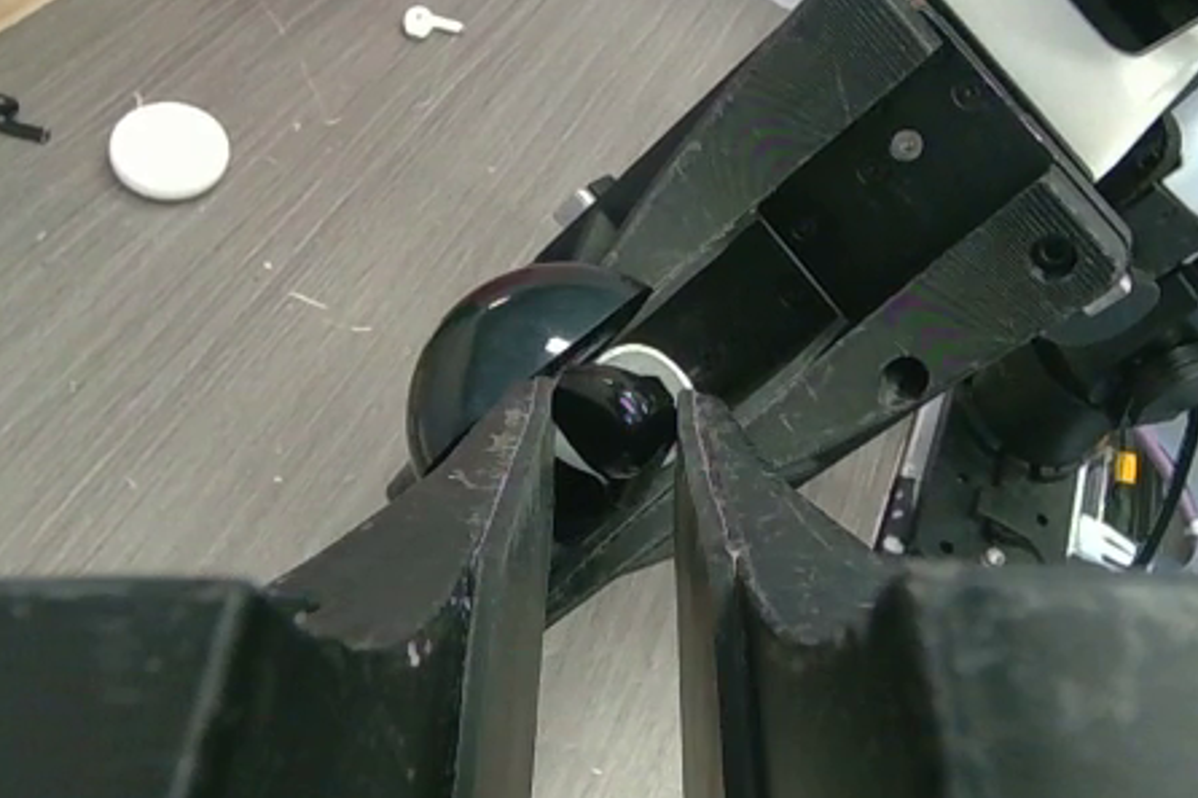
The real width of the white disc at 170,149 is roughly 4.9 cm.
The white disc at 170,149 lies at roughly 46.0 cm from the camera.
